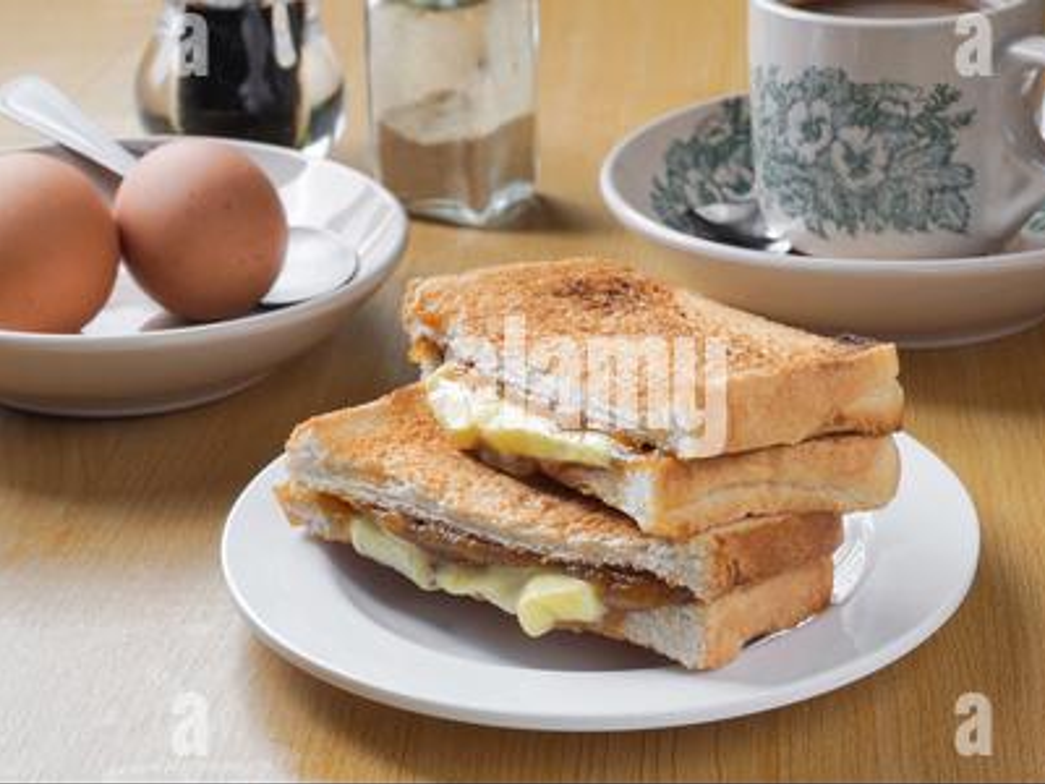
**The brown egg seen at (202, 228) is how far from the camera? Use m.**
0.852 metres

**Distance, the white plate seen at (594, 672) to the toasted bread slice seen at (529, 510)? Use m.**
0.046 metres

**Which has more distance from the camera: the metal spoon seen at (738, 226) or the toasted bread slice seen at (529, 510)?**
the metal spoon

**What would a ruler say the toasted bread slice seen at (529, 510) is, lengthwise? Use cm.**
12.4 centimetres

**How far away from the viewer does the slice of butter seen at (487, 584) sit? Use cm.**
70.6 centimetres

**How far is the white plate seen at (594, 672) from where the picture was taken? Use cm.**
67.6 centimetres

